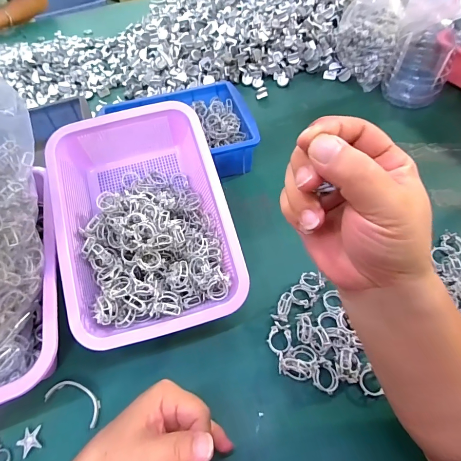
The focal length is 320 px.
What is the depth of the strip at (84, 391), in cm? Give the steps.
Endpoints: (48, 390), (98, 421)
Actual size ≈ 6.3 cm
Size in the image = √((98 - 48)² + (421 - 390)²) = 59 px
Depth = focal length · actual size / size in the image = 320 · 6.3 / 59 = 34.2 cm
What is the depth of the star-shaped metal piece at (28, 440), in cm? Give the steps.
Endpoints: (26, 427), (26, 457)
Actual size ≈ 3.0 cm
Size in the image = 457 - 427 = 30 px
Depth = focal length · actual size / size in the image = 320 · 3.0 / 30 = 32.0 cm
